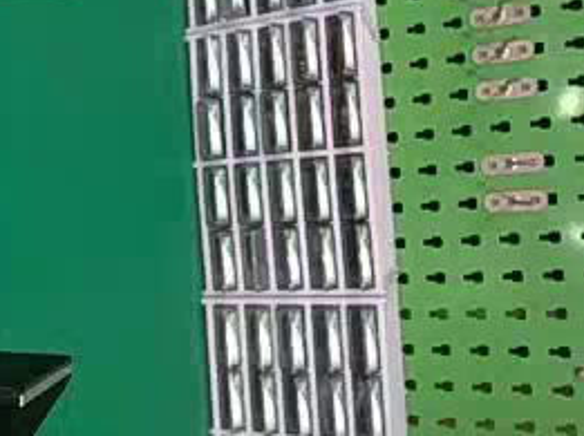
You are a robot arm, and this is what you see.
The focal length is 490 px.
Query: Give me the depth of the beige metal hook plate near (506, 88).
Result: It's roughly 64.2 cm from the lens.
